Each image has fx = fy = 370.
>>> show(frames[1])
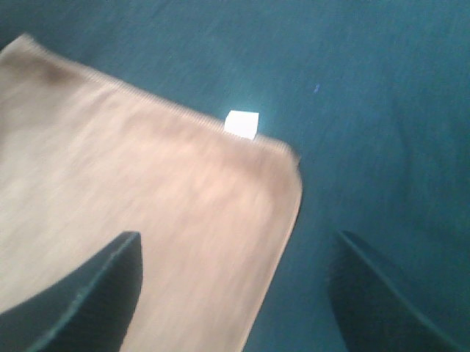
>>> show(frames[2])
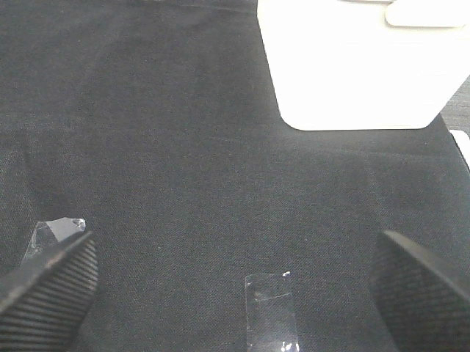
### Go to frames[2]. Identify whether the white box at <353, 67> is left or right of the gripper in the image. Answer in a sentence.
Aligning the TCP with the white box at <353, 67> requires a shift to the right.

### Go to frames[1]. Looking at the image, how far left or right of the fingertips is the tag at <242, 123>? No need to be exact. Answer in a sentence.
To line the gripper up with the tag at <242, 123>, it needs to move 10 millimetres right.

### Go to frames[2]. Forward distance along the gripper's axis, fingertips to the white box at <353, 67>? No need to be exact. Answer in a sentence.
The remaining forward travel before the fingers are even with the white box at <353, 67> is 313 millimetres.

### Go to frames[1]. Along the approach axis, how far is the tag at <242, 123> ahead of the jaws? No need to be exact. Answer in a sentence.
Projected onto the approach axis, the distance from the fingertips to the tag at <242, 123> comes to 211 millimetres.

